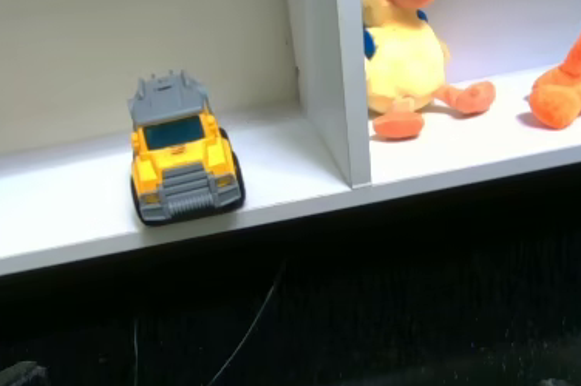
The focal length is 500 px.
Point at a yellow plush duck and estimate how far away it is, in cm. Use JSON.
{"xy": [407, 48], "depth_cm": 34.1}
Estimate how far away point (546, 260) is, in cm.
36.2
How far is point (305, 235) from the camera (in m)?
0.441
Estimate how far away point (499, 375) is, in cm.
28.5
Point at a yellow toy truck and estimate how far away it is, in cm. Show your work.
Position in the image: (184, 153)
Edges: (134, 155), (228, 136)
Size in the image = sqrt((228 - 134)^2 + (155 - 136)^2) = 96 px
Real size: about 5.3 cm
Distance from the camera = focal length * real size / size in the image = 500 * 5.3 / 96 = 27.6 cm
